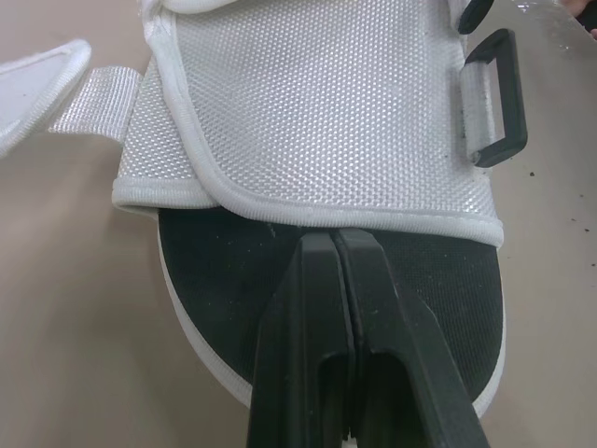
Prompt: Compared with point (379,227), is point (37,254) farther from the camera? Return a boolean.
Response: true

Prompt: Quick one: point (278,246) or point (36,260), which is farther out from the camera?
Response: Looks like point (36,260).

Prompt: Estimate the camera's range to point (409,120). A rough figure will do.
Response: Close to 11 cm.

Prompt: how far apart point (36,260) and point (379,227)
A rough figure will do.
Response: The distance is about 11 cm.

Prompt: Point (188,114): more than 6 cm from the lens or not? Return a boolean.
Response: true

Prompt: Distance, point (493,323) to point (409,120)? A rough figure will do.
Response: Roughly 6 cm in a straight line.

